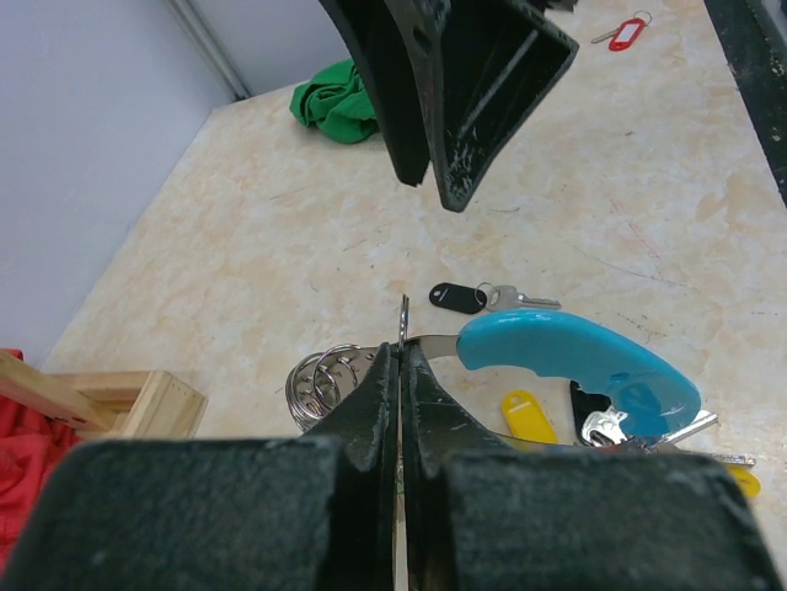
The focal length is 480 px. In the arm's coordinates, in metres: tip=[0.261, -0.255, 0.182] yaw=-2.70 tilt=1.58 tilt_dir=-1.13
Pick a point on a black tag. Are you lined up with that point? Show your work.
Black tag: pixel (469, 301)
Where the gripper would land if it went straight down: (533, 511)
Offset right in the image ≈ -0.021 m
Offset up in the image ≈ 0.152 m
Image right, in the arm's axes = (cos(yaw), sin(yaw)) = (cos(-2.70), sin(-2.70)) = (-0.904, -0.427)
Image up, in the arm's axes = (-sin(yaw), cos(yaw)) = (0.427, -0.904)
Move = offset right × image right + offset up × image up = -0.021 × (-0.904, -0.427) + 0.152 × (0.427, -0.904) = (0.084, -0.128) m
New position = tip + move = (0.261, -0.255) + (0.084, -0.128) = (0.345, -0.383) m
Distance to move = √(0.084² + (-0.128)²) = 0.153 m
Lined up (within 0.02 m)? 0.153 ≥ 0.02, so no
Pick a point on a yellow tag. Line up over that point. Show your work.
Yellow tag: pixel (529, 424)
Where the gripper would land if it went straight down: (533, 511)
Offset right in the image ≈ 0.006 m
Offset up in the image ≈ 0.048 m
Image right, in the arm's axes = (cos(yaw), sin(yaw)) = (cos(-2.70), sin(-2.70)) = (-0.904, -0.427)
Image up, in the arm's axes = (-sin(yaw), cos(yaw)) = (0.427, -0.904)
Move = offset right × image right + offset up × image up = 0.006 × (-0.904, -0.427) + 0.048 × (0.427, -0.904) = (0.015, -0.046) m
New position = tip + move = (0.261, -0.255) + (0.015, -0.046) = (0.276, -0.301) m
Distance to move = √(0.015² + (-0.046)²) = 0.048 m
Lined up already (within 0.02 m)? 0.048 ≥ 0.02, so no
